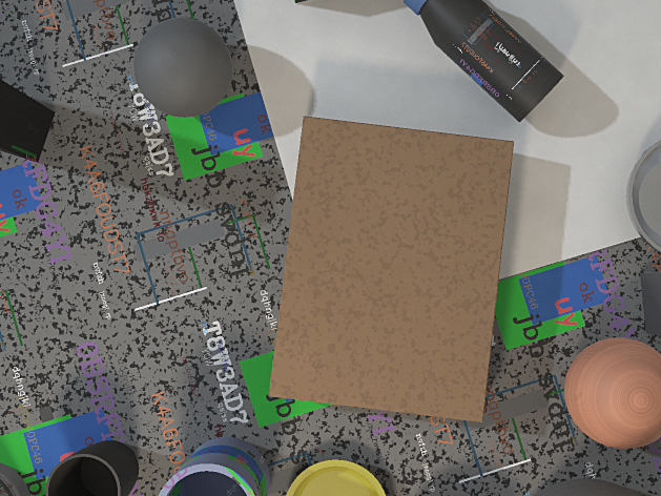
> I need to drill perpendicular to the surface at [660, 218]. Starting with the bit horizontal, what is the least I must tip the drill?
90 deg
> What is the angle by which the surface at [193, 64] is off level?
24 deg
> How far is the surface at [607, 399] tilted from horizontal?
33 deg
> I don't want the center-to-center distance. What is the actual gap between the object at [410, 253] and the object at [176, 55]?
2 inches
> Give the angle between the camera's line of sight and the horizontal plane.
88 deg
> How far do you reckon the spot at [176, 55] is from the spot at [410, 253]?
8 inches
